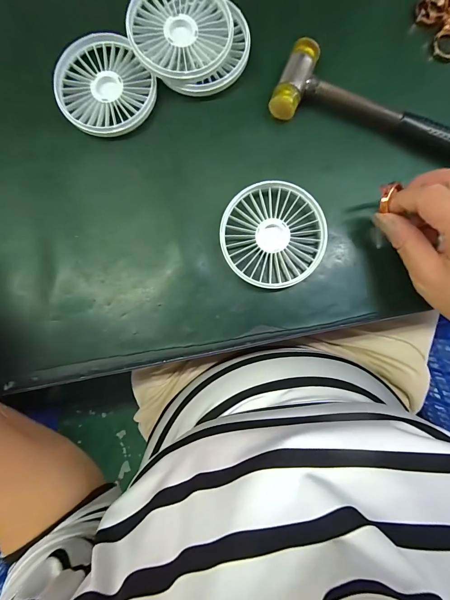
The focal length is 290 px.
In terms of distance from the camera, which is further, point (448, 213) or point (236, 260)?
point (236, 260)

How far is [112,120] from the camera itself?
0.874 ft

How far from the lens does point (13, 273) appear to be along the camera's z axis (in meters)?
0.28

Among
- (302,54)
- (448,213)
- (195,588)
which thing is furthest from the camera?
(302,54)

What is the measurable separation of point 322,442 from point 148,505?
12.5 cm

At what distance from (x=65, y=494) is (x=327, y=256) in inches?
13.26

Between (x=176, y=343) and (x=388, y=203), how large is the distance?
8.14 inches

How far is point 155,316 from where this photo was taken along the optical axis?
0.864 ft

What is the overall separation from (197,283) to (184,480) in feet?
0.50

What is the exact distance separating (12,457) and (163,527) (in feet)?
0.52

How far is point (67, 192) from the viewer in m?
0.26

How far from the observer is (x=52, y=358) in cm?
26.6

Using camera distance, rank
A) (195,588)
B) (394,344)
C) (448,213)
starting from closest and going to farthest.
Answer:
(195,588), (448,213), (394,344)

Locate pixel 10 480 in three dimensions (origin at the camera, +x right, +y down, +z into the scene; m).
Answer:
(-0.183, 0.154, 0.251)

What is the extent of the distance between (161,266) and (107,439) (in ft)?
3.02

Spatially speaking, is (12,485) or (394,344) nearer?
(12,485)

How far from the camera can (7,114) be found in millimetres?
272

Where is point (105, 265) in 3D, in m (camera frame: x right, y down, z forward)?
(-0.108, -0.031, 0.266)

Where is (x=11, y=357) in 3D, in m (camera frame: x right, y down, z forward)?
(-0.196, 0.053, 0.271)

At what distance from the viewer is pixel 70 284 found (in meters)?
0.26

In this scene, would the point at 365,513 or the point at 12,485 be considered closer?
the point at 365,513

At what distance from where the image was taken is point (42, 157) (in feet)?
0.87

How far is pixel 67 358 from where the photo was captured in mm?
263
